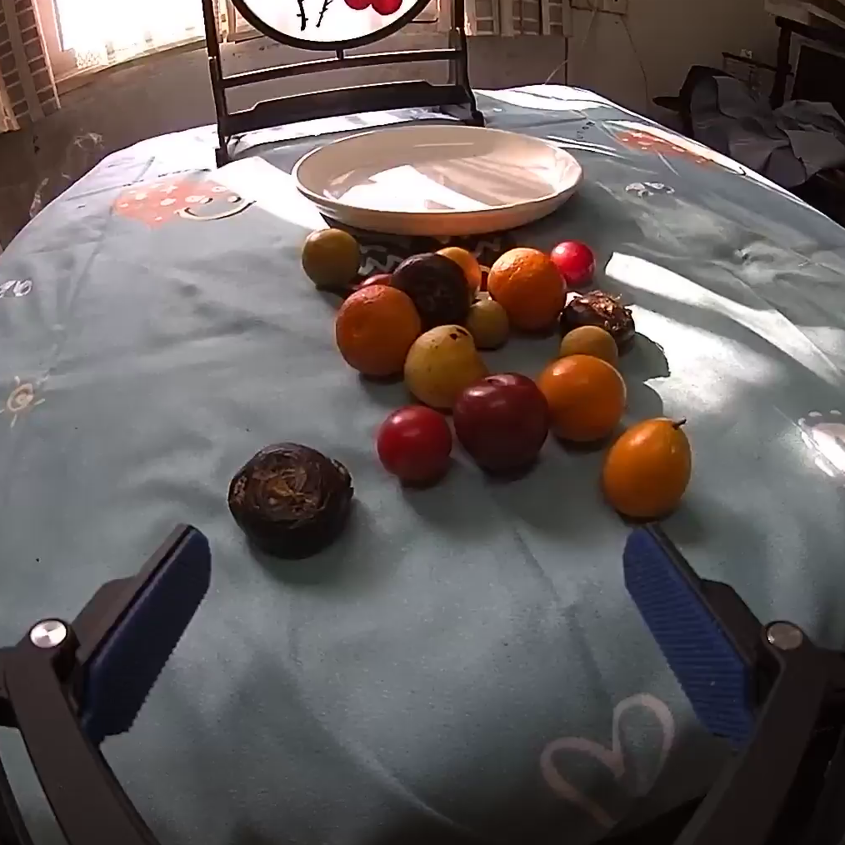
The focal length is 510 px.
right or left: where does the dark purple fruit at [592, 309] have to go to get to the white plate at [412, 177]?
Left.
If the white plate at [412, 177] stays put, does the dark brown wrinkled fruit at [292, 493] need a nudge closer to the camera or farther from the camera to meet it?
Farther.
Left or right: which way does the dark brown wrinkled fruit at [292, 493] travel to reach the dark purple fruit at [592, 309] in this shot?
Right.
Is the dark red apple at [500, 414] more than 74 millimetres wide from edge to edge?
No.
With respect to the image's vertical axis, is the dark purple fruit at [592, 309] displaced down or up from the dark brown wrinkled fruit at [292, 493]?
Up.
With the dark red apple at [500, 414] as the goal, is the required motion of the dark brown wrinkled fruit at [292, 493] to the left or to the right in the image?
Right.
